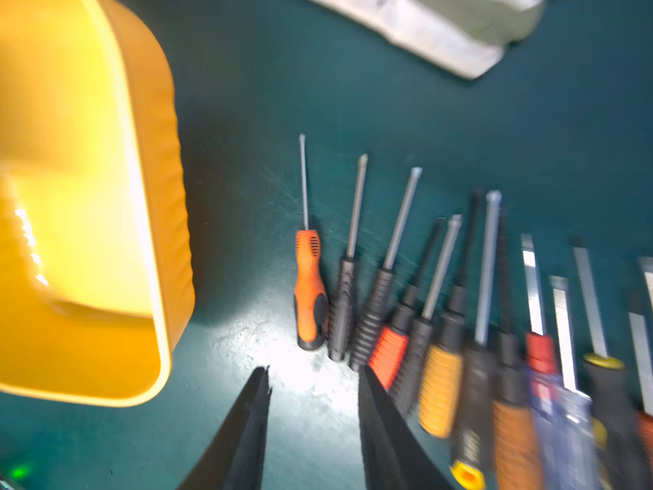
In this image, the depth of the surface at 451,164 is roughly 8 inches.
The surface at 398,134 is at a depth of 8 inches.
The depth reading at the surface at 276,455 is 9 inches.
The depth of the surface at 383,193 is 8 inches.
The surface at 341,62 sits 8 inches from the camera.
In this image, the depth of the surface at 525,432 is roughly 7 inches.
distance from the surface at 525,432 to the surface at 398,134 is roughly 8 inches
